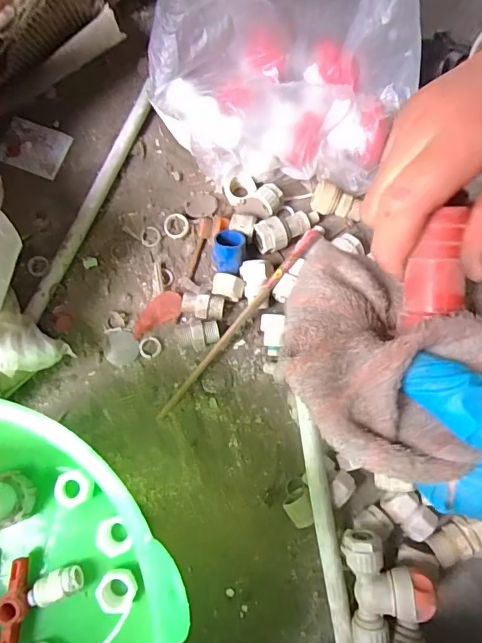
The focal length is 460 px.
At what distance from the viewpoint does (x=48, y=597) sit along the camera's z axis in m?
0.372

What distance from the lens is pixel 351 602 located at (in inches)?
14.91

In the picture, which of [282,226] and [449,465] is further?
[282,226]

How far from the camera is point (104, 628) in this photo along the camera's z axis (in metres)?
0.389

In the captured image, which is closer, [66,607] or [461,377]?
[461,377]

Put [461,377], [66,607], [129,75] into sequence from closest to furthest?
[461,377] < [66,607] < [129,75]

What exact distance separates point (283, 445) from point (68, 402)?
0.674ft

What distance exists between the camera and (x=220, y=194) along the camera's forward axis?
47.6 cm

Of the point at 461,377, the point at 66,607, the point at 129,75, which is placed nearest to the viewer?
the point at 461,377

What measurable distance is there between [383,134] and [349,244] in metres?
0.109

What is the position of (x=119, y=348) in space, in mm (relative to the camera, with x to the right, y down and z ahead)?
(-116, 26, 438)

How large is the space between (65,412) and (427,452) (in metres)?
0.344

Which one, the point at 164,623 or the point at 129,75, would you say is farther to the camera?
the point at 129,75

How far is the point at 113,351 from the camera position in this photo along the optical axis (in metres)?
0.437

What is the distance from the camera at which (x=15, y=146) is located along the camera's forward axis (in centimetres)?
48.4

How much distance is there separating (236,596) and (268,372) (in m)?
0.197

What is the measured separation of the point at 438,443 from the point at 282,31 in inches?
14.75

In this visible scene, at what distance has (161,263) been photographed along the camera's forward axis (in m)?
0.457

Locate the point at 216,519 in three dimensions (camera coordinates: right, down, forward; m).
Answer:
(-0.022, 0.177, 0.407)

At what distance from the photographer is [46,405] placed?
0.427 metres

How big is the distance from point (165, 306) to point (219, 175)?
5.75 inches

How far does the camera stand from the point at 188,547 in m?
0.402

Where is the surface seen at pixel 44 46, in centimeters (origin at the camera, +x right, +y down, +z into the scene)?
(-19.9, -27.8, 45.9)
